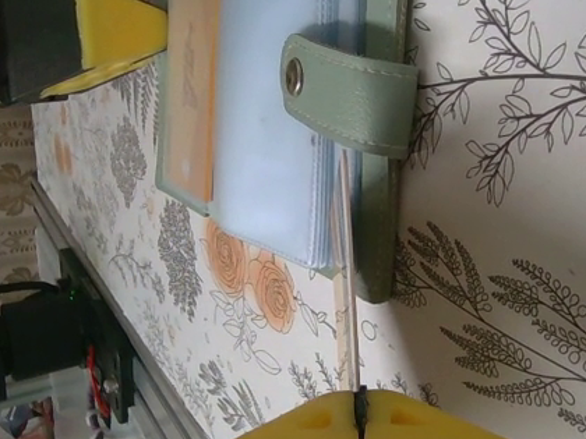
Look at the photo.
<question>is the spot at (571, 195) behind the spot at (332, 233) depth-wise
Answer yes or no.</question>
<answer>no</answer>
<question>Out of the spot at (50, 68) and the spot at (533, 372), which one is the farther away?</question>
<answer>spot at (50, 68)</answer>
<question>Am I right that the spot at (274, 11) is closer to the camera than the spot at (487, 135), or not? Answer yes or no.</question>
<answer>no</answer>
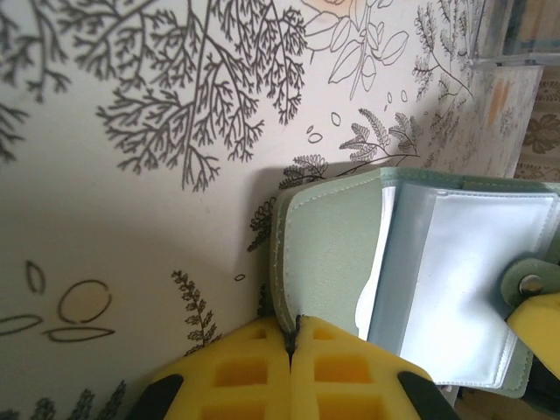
<question>is the spot at (472, 337) behind the spot at (524, 40) depth-wise
Answer yes or no.</question>
<answer>no</answer>
<question>Out of the spot at (290, 70) and the spot at (63, 138), which one is the farther away?</question>
<answer>spot at (290, 70)</answer>
<question>Am I right that the spot at (216, 167) is closer to the camera than the spot at (395, 168), or not? Answer yes or no.</question>
<answer>yes</answer>
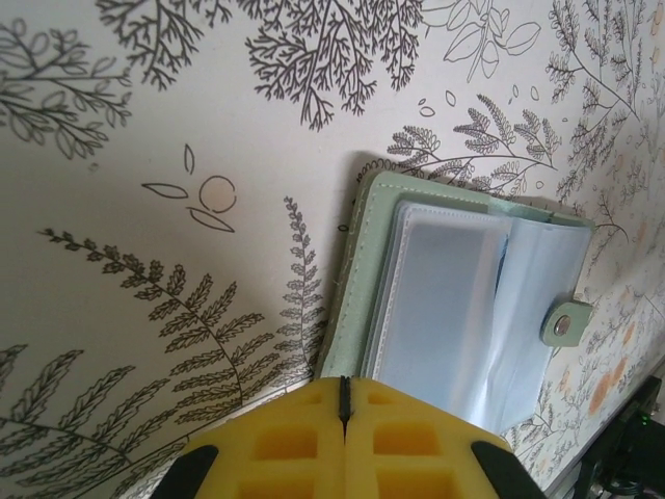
<question>is the spot at (572, 21) behind the spot at (121, 127) depth-wise
Answer yes or no.</question>
<answer>yes</answer>
<question>Out of the spot at (499, 150) and the spot at (44, 236), which one is the farther away?</question>
<answer>spot at (499, 150)</answer>
<question>Am I right that the spot at (553, 102) is closer to the camera than the spot at (116, 431), or not? Answer yes or no.</question>
<answer>no</answer>
